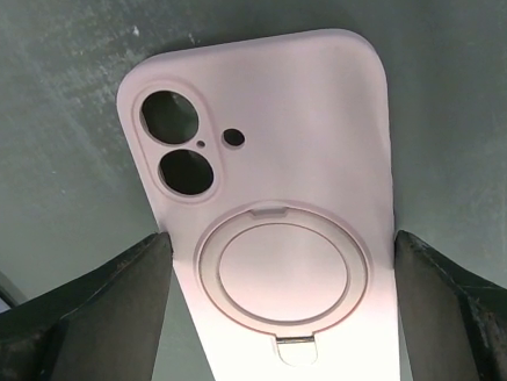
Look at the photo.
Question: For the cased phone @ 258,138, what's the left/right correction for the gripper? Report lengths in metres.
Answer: Left: 0.007m.

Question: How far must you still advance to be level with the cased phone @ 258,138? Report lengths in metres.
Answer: 0.010m.

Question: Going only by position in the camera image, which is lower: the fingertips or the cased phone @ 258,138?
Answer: The fingertips.

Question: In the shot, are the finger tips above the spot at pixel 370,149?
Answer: No.

